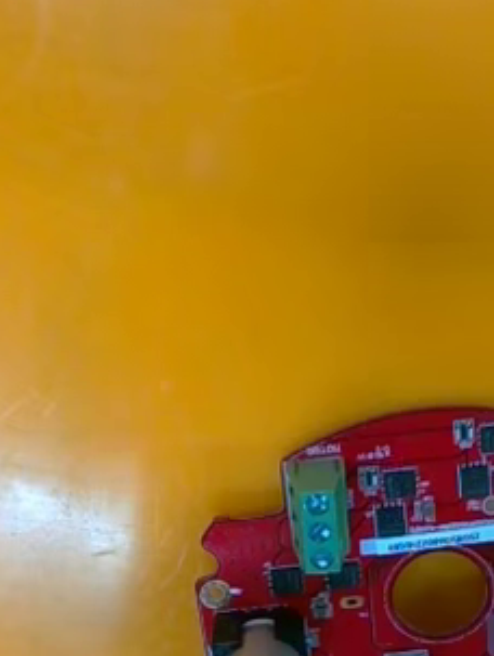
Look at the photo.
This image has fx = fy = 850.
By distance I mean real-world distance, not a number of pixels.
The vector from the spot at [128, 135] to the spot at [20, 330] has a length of 4 centimeters.
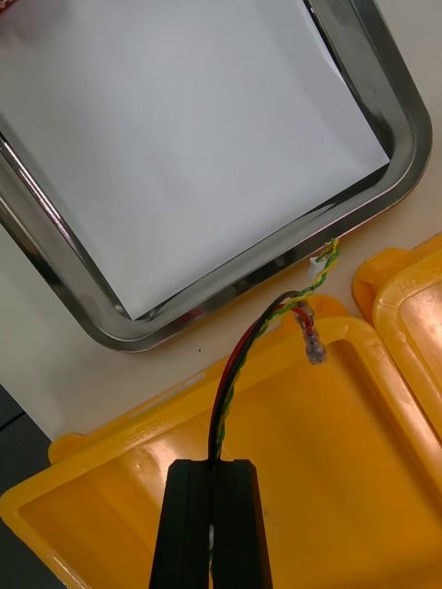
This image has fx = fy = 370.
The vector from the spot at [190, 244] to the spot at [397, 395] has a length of 17 centimeters.
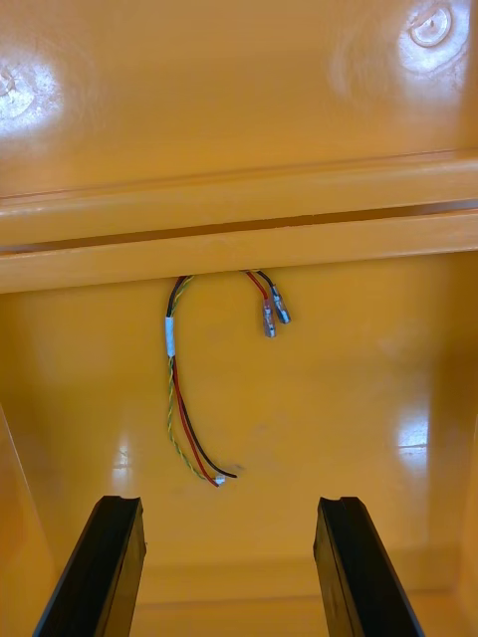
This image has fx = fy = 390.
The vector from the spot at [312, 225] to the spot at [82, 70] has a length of 14 centimeters.
